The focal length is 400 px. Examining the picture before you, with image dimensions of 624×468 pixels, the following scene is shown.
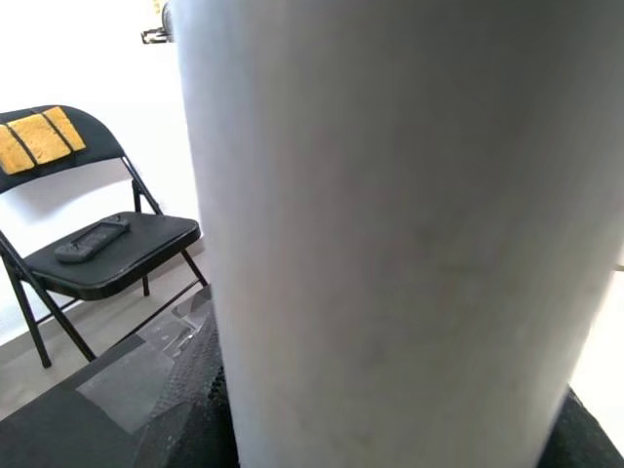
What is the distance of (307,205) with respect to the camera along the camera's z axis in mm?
47

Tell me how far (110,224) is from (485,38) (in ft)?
4.15

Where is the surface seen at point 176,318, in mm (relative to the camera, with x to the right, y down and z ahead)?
(-90, 58, 256)

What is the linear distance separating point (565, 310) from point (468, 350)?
0.55 inches

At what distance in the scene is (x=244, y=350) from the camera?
0.194ft

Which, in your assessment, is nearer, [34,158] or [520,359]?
[520,359]

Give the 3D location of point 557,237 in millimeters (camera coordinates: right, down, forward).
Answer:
(29, 1, 47)

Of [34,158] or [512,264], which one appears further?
[34,158]

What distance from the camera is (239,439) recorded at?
0.07 m

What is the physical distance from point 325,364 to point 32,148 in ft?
3.95

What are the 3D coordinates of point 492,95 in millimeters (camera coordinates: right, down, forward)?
(18, -14, 40)

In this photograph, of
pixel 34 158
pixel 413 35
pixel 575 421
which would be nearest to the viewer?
pixel 413 35

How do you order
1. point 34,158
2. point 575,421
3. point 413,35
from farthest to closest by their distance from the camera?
1. point 34,158
2. point 575,421
3. point 413,35

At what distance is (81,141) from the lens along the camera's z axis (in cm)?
110.8

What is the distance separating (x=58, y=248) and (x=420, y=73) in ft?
3.93

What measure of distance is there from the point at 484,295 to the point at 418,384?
1.5 cm

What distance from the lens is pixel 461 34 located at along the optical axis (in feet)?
0.13

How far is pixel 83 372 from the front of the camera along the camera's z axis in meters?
0.22

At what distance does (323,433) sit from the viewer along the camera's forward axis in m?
0.06

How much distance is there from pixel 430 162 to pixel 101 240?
1173 mm

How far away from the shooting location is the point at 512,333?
5.1 centimetres

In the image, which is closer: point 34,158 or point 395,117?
point 395,117

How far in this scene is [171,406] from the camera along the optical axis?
61mm
